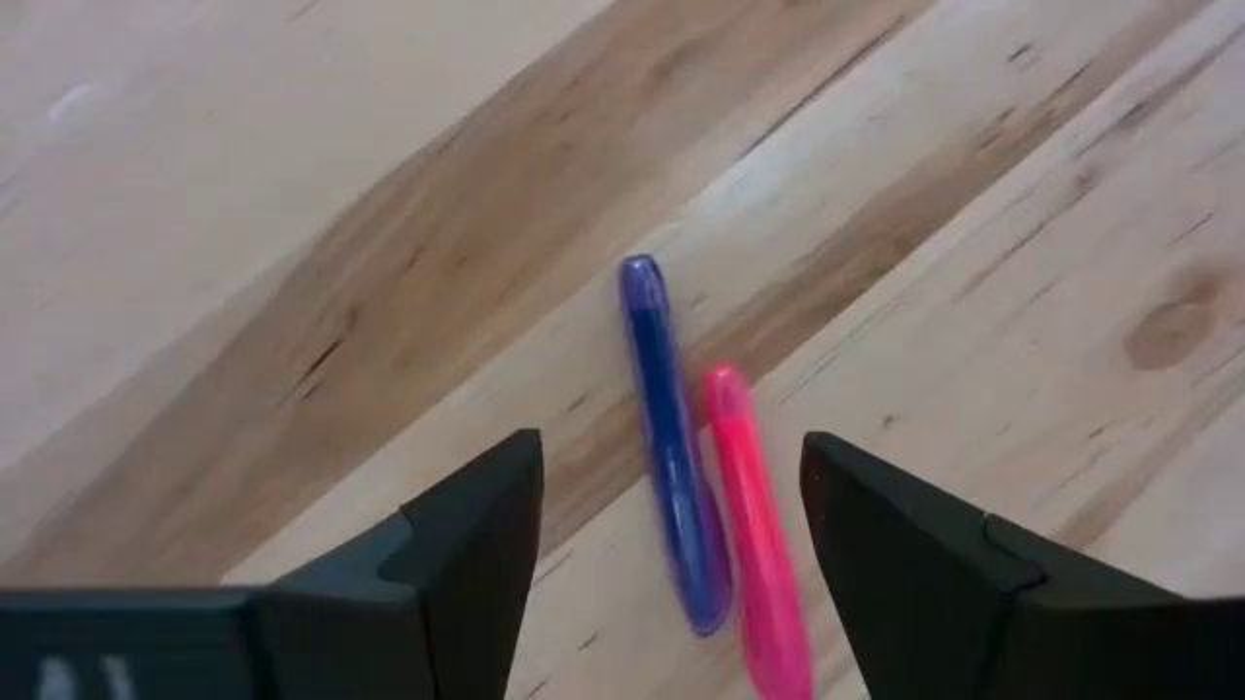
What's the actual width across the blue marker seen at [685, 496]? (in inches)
0.4 in.
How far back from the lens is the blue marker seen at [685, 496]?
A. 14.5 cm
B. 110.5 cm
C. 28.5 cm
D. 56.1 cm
A
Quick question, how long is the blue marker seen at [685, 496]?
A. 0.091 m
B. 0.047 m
A
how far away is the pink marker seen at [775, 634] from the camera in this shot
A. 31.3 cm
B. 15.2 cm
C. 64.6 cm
B
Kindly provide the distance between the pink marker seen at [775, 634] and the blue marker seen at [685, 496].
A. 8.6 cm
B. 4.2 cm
B
